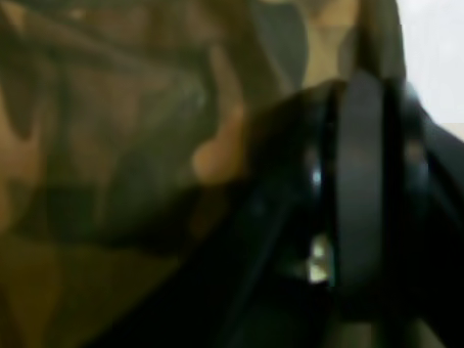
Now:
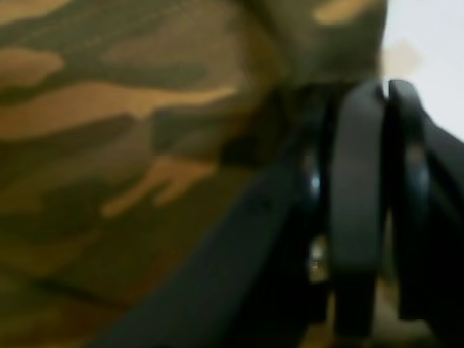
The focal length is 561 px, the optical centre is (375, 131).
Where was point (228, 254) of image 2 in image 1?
on the gripper
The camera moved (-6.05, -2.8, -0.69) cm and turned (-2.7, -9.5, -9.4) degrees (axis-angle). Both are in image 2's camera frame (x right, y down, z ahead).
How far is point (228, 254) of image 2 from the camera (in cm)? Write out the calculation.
Match in image 1: it moves with the camera, so can't triangulate
Depth ≈ 7.3 cm
